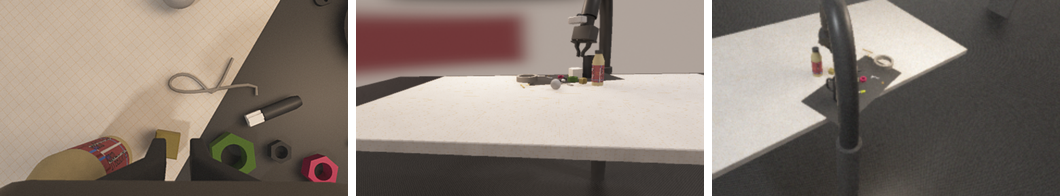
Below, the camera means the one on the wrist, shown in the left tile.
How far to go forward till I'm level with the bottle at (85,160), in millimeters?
13mm

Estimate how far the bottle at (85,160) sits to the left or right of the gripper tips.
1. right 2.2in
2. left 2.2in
2

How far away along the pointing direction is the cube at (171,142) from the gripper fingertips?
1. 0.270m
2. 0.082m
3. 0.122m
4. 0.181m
2

